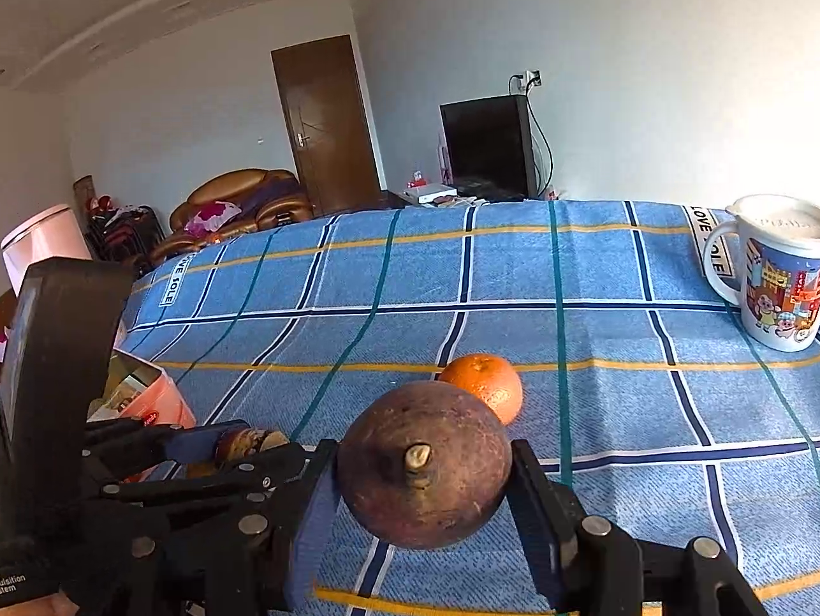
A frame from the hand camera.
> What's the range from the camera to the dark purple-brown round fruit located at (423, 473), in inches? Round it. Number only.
4
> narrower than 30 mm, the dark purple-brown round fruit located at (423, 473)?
No
